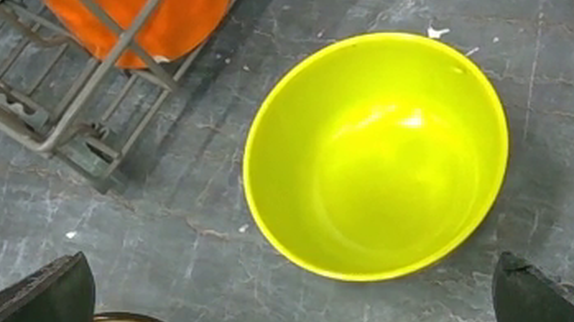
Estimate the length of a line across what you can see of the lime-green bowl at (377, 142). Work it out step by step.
Actual span ≈ 11.2 cm
Opposite edges: (255, 217), (495, 97)
Span in the image = √((495 − 255)² + (217 − 97)²) = 268 px
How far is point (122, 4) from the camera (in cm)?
31.5
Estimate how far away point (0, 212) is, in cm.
42.3
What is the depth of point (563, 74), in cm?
33.7
